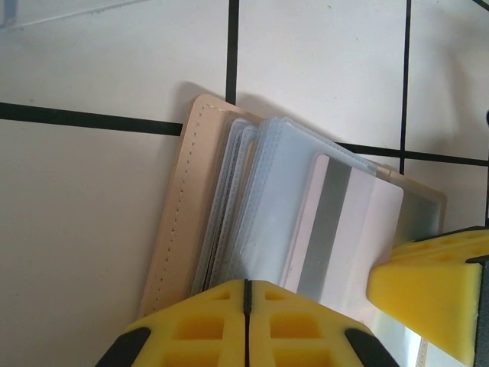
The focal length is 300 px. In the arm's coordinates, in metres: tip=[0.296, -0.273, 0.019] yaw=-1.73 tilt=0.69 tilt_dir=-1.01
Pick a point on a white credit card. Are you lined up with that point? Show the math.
White credit card: at (348, 229)
Going straight down, the gripper lands at: (226, 282)
Gap right in the image ≈ 0.045 m
Gap up in the image ≈ 0.016 m
Image right, in the arm's axes = (cos(yaw), sin(yaw)) = (cos(-1.73), sin(-1.73)) = (-0.159, -0.987)
Image up, in the arm's axes = (-sin(yaw), cos(yaw)) = (0.987, -0.159)
Move = gap right * image right + gap up * image up = 0.045 * (-0.159, -0.987) + 0.016 * (0.987, -0.159) = (0.009, -0.047) m
Goal = tip + move = (0.296, -0.273) + (0.009, -0.047) = (0.305, -0.320) m
Distance to move = sqrt(0.009^2 + (-0.047)^2) = 0.048 m
Lined up (within 0.02 m)? 0.048 >= 0.02, so no
